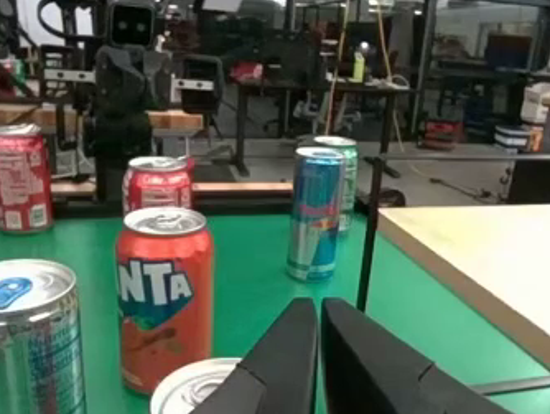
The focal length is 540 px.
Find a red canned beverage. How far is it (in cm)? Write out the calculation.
Position in the image: (165, 244)
Opposite edges: (119, 301), (211, 301)
Apparent size = 211 - 119 = 92 px
Actual size ≈ 6.0 cm
Distance = focal length × actual size / apparent size = 540 × 6.0 / 92 = 35.2 cm
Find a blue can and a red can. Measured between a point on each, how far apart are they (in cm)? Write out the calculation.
Blue can: pixel (321, 162), depth ≈ 53.0 cm
Red can: pixel (18, 155), depth ≈ 60.8 cm
Gap in the image plane ≈ 33.8 cm
Depth gap = 60.8 - 53.0 = 7.8 cm
Distance = √(gap in the image plane² + depth gap²) = √(33.8² + 7.8²) = 34.7 cm
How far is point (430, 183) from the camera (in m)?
3.718
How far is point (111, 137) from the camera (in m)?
0.688
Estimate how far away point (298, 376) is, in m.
0.071
